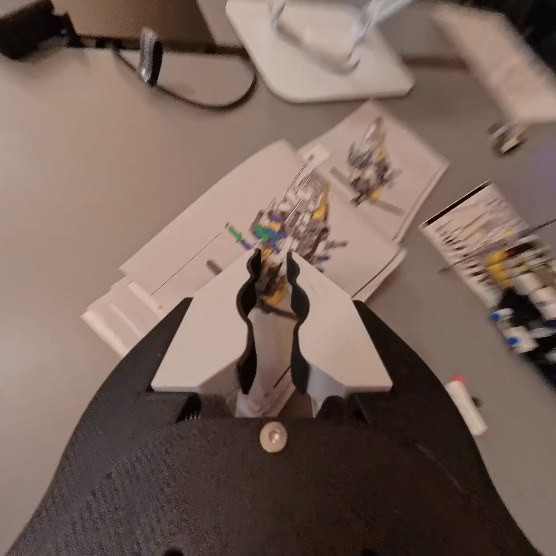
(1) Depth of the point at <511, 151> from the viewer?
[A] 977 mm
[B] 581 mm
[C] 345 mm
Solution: [C] 345 mm
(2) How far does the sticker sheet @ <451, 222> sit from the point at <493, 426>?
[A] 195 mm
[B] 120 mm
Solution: [A] 195 mm
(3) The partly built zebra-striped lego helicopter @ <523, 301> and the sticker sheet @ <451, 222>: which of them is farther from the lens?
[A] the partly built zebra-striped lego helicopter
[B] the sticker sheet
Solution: [B] the sticker sheet
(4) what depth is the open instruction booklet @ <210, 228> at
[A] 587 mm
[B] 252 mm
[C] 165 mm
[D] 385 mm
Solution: [C] 165 mm
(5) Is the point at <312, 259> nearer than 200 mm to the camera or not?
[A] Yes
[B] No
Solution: [A] Yes
